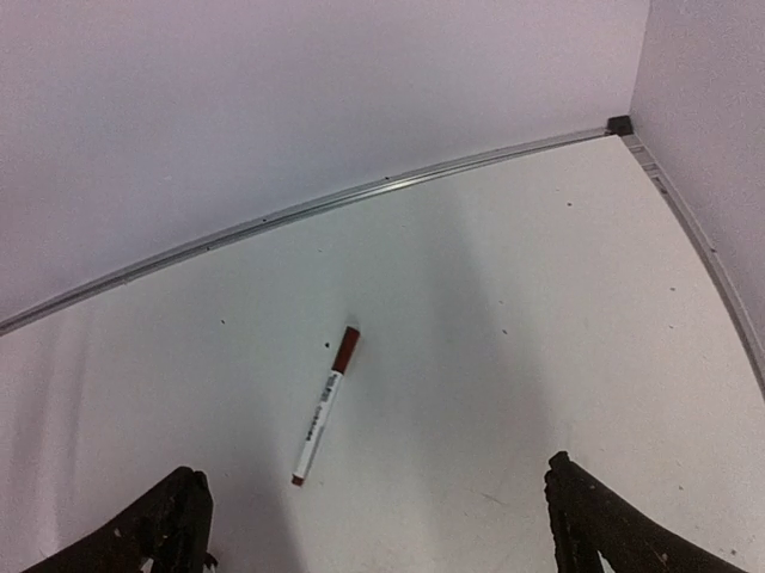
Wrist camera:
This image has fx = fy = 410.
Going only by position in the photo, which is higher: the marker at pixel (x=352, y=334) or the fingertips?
the marker at pixel (x=352, y=334)
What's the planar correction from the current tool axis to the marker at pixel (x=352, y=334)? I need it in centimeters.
left by 2.0 and down by 10.2
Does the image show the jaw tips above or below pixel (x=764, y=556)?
above
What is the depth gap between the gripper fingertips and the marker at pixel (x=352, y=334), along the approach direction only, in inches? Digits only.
9.1
